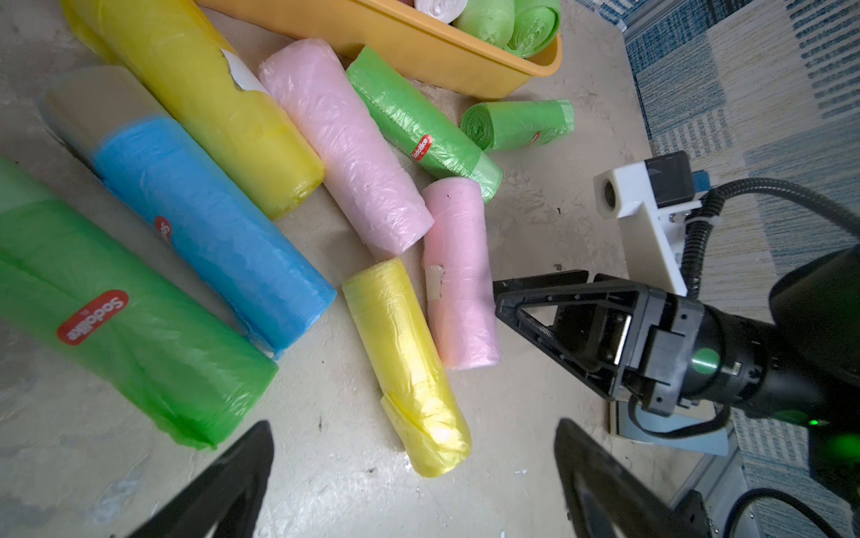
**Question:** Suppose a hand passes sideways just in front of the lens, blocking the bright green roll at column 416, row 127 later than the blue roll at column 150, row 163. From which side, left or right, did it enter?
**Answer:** Left.

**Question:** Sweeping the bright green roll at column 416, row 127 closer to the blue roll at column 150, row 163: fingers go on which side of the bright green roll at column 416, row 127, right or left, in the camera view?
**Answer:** Right.

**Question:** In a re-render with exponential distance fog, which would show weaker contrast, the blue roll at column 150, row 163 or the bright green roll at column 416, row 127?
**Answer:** The bright green roll.

